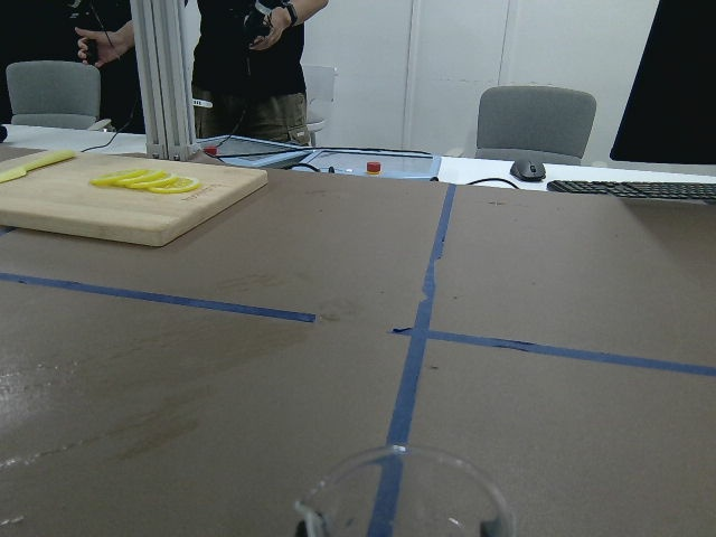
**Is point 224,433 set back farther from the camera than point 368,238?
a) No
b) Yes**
a

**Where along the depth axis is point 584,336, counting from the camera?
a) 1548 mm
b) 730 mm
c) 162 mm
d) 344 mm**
d

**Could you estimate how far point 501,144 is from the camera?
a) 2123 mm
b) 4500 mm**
a

